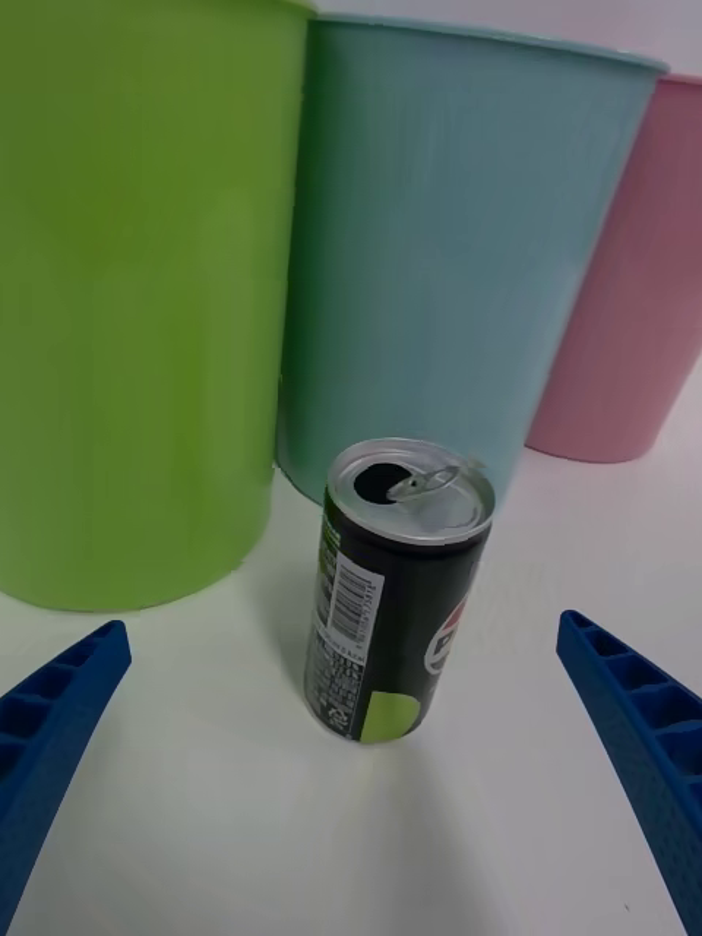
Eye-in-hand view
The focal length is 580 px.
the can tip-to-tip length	112 mm
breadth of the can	47 mm
